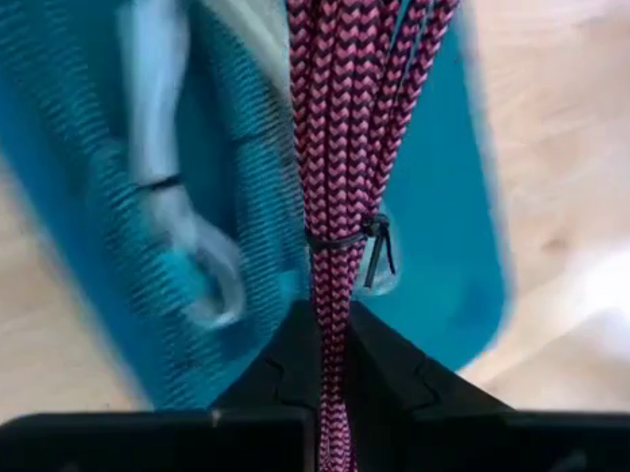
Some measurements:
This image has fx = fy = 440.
Q: Which is nearer to the camera, would you say: the spot at (412, 188) or the spot at (163, 196)?
A: The spot at (163, 196) is nearer the lens.
Q: What distance separates the spot at (185, 356) from the spot at (223, 345)?
A: Roughly 15 mm.
Q: In this image, which is closer: the spot at (185, 356) or the spot at (609, 329)?
A: The spot at (185, 356) is the nearer one.
Q: Find the real distance, not the image one, between the spot at (609, 329) and the spot at (412, 188).
A: Around 261 mm.
Q: Between the spot at (598, 173) and the spot at (223, 345), which is nearer the lens?
A: The spot at (223, 345) is nearer.
Q: Camera distance of the spot at (474, 27)?
A: The spot at (474, 27) sits about 231 mm away.
